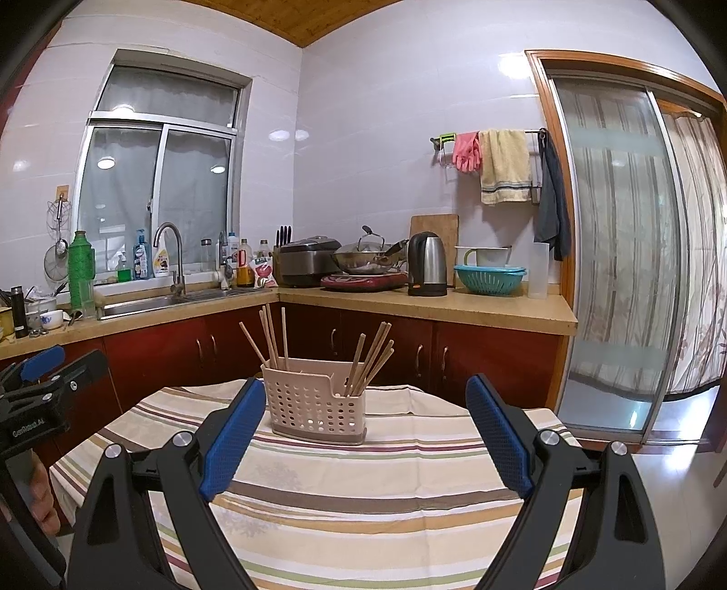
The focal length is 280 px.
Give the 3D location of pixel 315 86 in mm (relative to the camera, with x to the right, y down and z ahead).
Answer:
(-383, -1730, 1661)

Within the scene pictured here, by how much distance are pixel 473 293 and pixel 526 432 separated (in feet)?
3.453

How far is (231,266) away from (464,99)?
1.584m

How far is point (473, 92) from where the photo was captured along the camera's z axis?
1.057 m

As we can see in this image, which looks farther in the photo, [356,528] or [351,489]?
[351,489]

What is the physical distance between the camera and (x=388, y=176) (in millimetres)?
1451

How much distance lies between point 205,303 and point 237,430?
1.011m

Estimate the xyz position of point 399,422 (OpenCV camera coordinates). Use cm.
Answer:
(7.3, 24.1, 54.0)

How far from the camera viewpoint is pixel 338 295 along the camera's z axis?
106.7 cm

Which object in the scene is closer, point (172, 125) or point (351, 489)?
point (351, 489)

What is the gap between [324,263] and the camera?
1.349m

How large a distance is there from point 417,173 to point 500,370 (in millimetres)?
1102

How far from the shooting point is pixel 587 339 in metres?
1.105

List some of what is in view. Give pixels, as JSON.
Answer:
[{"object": "sliding glass door", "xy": [627, 254]}]

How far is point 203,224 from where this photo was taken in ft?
5.078

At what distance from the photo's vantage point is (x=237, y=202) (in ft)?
5.228

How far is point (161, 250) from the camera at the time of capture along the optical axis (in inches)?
48.40

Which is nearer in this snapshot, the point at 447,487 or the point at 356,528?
the point at 356,528
